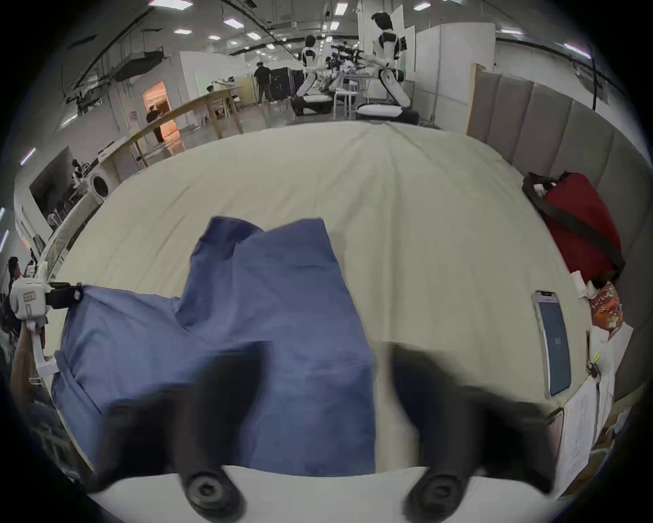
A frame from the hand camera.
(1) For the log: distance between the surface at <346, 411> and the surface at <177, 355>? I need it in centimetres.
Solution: About 15.2 centimetres.
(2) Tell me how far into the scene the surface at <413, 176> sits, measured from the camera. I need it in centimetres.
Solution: The surface at <413, 176> sits about 31.6 centimetres away.
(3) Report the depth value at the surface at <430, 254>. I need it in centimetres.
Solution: Roughly 20.3 centimetres from the viewpoint.
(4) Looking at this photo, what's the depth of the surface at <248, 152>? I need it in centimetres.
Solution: Estimated at 47.1 centimetres.
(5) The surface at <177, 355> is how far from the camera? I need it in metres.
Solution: Roughly 0.128 metres.
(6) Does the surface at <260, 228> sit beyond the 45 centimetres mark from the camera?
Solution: no
